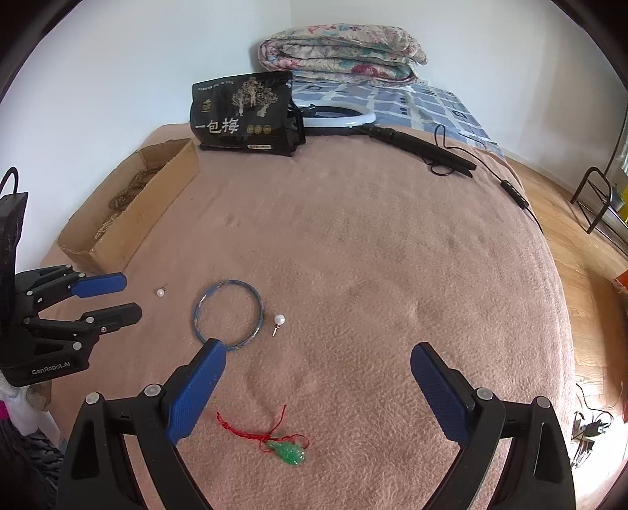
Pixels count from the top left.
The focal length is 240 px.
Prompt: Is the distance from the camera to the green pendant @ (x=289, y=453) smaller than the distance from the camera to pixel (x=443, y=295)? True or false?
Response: true

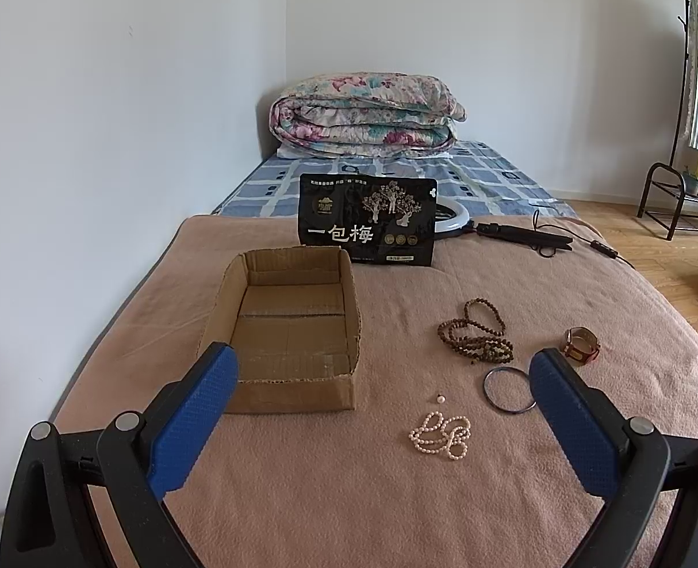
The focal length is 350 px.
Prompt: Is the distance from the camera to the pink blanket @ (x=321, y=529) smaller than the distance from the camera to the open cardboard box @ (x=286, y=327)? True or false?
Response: true

